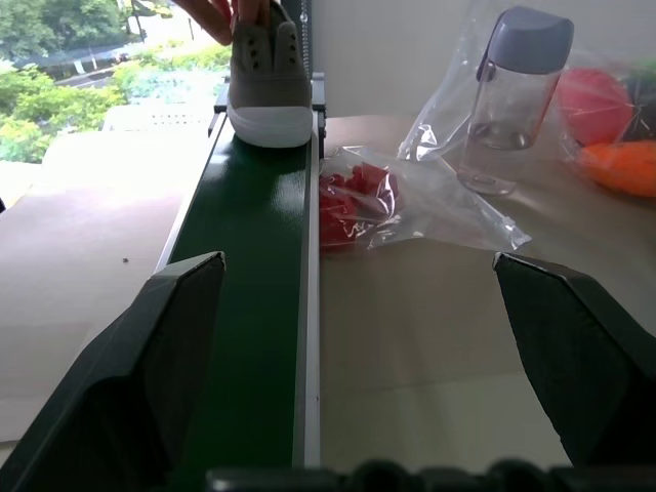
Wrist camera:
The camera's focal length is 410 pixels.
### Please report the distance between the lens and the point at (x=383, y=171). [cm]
35.7 centimeters

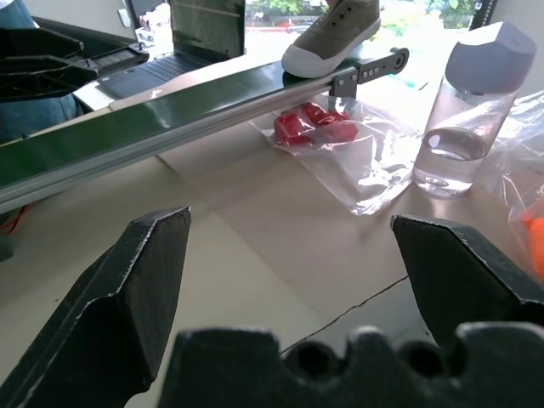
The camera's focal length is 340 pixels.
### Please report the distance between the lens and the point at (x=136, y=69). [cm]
85.4 centimeters

